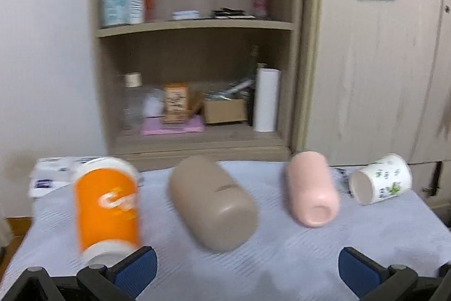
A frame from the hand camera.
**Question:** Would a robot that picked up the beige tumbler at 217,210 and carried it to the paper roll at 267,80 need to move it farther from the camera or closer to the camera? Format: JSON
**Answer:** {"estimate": "farther"}

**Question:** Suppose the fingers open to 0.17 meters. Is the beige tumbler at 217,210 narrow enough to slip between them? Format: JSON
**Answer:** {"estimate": true}

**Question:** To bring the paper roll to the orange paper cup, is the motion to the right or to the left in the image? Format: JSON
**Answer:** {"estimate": "left"}

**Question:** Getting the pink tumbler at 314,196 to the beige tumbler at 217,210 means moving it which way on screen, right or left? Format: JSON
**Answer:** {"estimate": "left"}

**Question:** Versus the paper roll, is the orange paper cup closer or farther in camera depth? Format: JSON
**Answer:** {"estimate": "closer"}

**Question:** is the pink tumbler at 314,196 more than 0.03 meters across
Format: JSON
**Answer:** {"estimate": true}

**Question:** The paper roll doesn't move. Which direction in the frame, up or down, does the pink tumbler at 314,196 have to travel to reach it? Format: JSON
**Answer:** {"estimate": "up"}

